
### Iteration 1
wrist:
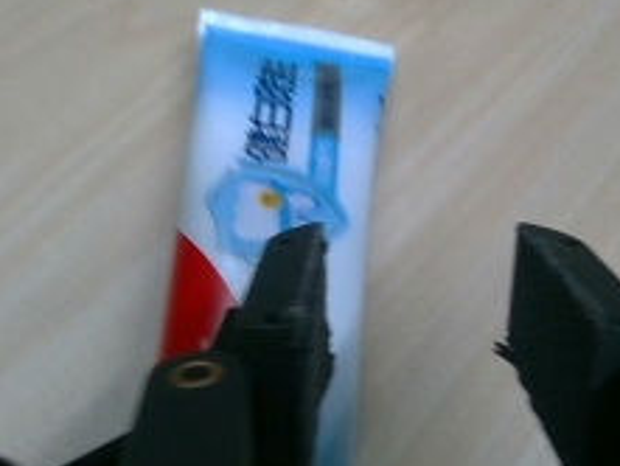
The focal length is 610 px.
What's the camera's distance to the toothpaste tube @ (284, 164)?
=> I'd estimate 0.149 m.
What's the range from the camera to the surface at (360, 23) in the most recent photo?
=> About 0.201 m from the camera.

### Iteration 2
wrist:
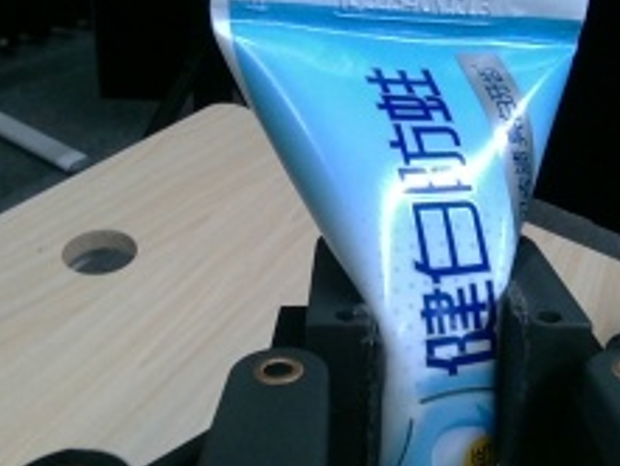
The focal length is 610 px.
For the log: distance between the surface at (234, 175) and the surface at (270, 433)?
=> About 0.488 m apart.
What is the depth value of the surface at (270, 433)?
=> I'd estimate 0.060 m.
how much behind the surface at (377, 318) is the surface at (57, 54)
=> It's 2.123 m deeper.
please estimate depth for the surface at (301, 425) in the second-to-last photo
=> 0.076 m.
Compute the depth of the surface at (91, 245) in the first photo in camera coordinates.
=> Around 0.165 m.
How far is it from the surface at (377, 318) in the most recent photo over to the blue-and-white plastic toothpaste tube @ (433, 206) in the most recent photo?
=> Around 0.017 m, point to point.
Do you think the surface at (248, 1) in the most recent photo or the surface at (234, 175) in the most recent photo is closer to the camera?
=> Closer: the surface at (248, 1) in the most recent photo
